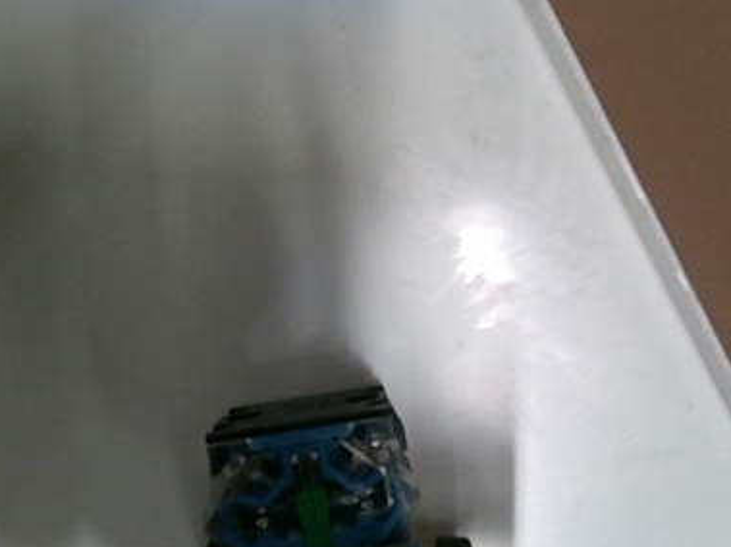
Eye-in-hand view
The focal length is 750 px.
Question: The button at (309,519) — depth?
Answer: 13.0 centimeters

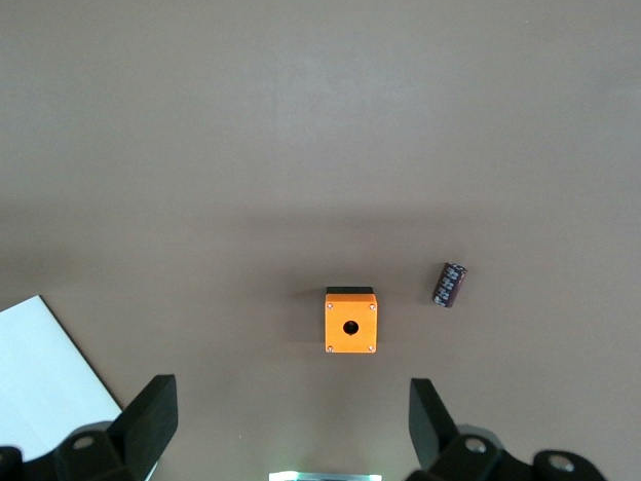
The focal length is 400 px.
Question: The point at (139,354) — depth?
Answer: 64.8 centimeters

